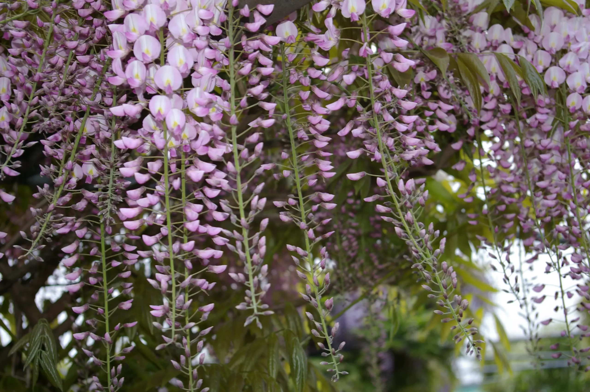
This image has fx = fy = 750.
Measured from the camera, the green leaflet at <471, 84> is 71 cm away.
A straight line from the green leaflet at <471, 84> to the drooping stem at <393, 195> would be 16 cm long.
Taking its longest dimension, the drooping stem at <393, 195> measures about 29 cm.
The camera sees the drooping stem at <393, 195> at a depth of 62 cm.
